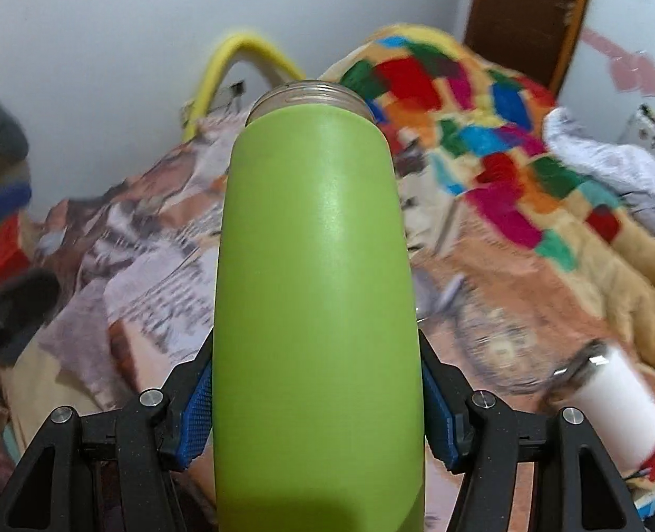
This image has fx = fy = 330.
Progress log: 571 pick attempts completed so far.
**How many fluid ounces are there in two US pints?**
Two US pints equal 32 US fluid ounces.

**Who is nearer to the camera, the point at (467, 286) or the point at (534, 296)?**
The point at (467, 286).

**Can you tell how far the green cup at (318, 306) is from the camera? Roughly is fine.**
It's 8cm away.

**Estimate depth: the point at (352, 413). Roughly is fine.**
It's roughly 7cm from the lens.

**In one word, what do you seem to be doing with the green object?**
Grasping

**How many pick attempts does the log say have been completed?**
571 pick attempts

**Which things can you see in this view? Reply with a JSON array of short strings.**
["lime green cylindrical container", "black gripper fingers with blue pads", "multicoloured patchwork fabric", "patterned bedding", "yellow curved tube", "white cylindrical container", "brown door", "pink heart decorations"]

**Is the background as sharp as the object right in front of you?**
No, the background looks blurrier than the object in front.

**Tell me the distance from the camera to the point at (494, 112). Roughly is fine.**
I'd say 73cm.

